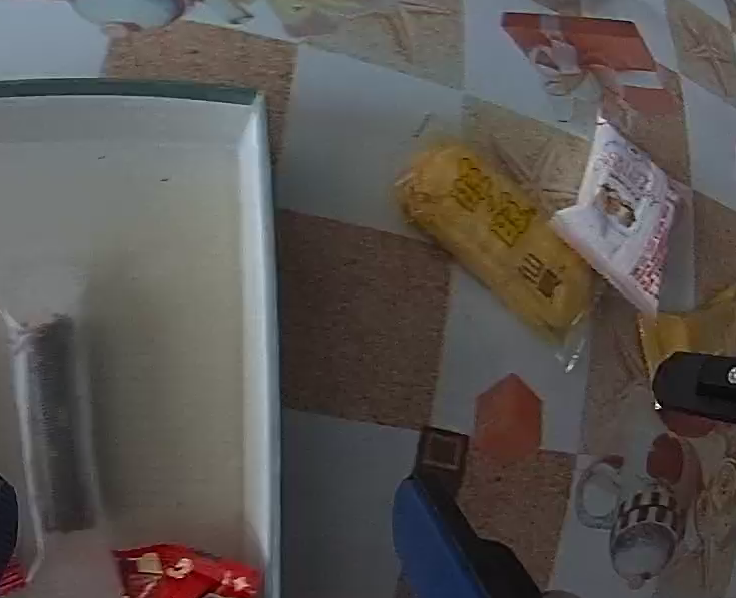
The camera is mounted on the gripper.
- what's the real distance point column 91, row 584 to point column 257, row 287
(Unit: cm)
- Straight line: 10.1 centimeters.
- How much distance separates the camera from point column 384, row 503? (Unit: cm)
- About 19.6 centimeters from the camera.
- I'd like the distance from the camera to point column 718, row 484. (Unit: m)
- Looks like 0.252 meters.
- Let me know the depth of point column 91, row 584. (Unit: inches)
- It's roughly 6.1 inches from the lens.
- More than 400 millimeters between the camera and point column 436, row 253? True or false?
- false
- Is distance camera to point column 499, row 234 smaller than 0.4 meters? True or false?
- true
